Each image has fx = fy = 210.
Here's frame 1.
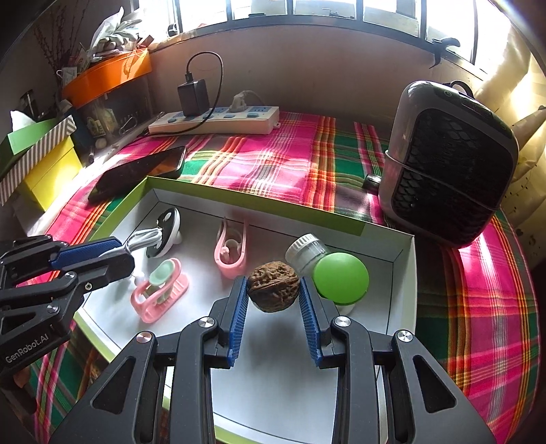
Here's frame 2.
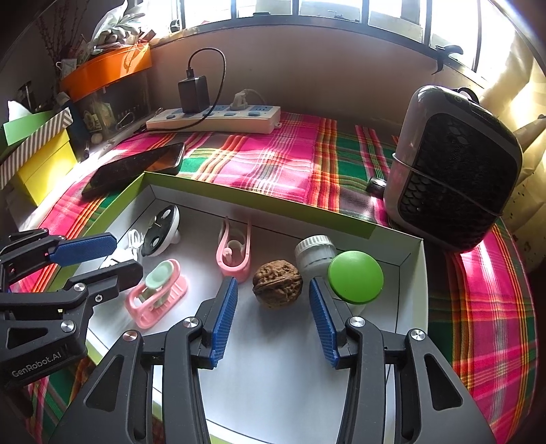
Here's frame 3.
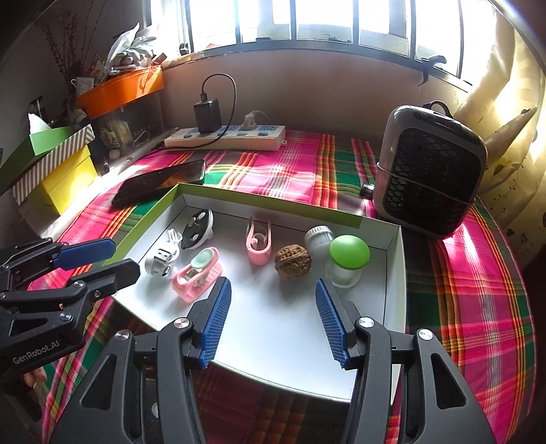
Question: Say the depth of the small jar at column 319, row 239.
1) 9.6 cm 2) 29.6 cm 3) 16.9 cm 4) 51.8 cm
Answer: 3

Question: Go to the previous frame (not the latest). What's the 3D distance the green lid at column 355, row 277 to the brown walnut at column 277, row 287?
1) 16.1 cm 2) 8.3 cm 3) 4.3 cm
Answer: 3

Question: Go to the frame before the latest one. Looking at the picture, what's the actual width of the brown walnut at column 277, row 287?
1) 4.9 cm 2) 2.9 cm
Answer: 2

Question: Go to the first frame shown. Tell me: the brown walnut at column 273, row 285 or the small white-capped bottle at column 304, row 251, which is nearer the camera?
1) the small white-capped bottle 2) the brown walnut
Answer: 2

